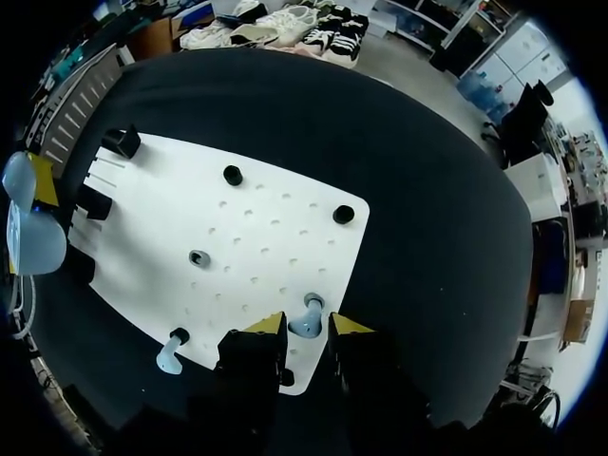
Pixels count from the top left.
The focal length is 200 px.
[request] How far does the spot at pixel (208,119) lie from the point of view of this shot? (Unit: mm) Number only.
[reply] 143
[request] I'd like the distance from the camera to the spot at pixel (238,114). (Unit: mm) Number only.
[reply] 147
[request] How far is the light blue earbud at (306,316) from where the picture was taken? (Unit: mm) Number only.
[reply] 95
